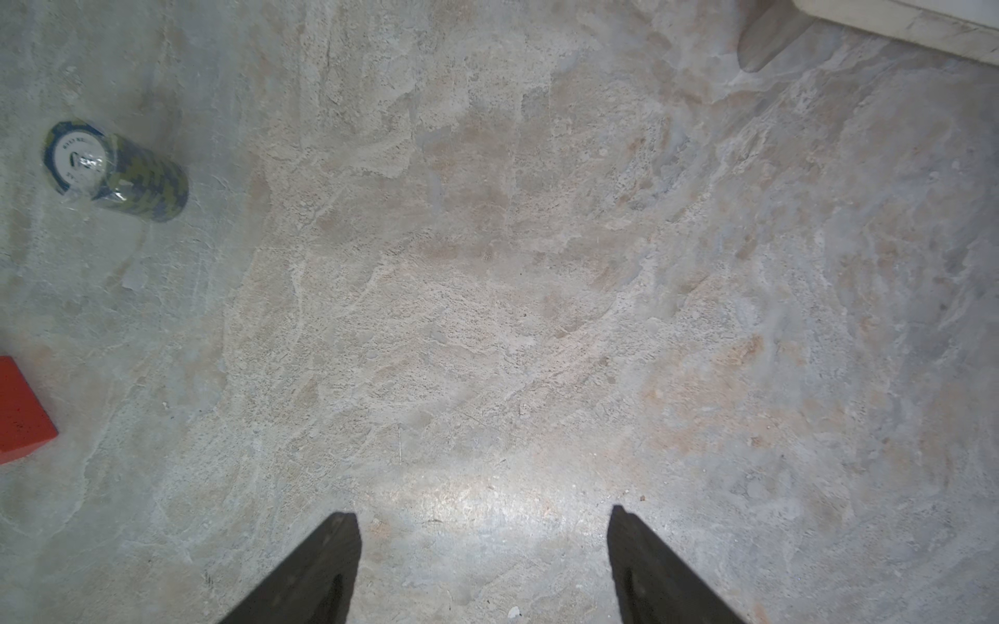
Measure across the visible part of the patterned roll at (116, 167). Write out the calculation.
Real span ≈ 3.6 cm
Edges: (104, 207), (126, 139)
Apparent span = √((126 − 104)² + (207 − 139)²) = 71 px
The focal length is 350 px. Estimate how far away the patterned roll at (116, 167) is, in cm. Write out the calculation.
Depth = focal length × real span ÷ apparent span = 350 × 3.6 ÷ 71 = 17.7 cm
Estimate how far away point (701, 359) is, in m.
0.234
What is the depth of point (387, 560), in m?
0.237
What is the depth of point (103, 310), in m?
0.223
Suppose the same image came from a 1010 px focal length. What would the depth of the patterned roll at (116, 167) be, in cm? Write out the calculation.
Depth = focal length × real span ÷ apparent span = 1010 × 3.6 ÷ 71 = 51.2 cm
